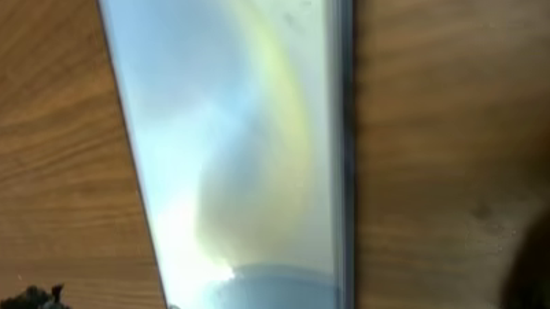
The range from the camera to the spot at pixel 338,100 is 0.099 m.
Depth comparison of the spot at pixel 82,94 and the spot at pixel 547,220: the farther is the spot at pixel 82,94.
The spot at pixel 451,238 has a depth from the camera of 0.103 m.
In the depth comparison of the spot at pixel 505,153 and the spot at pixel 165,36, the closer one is the spot at pixel 505,153.
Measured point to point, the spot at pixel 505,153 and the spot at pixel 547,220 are 0.017 m apart.
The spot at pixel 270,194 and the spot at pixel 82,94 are 0.085 m apart.
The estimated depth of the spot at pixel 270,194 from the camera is 0.117 m.
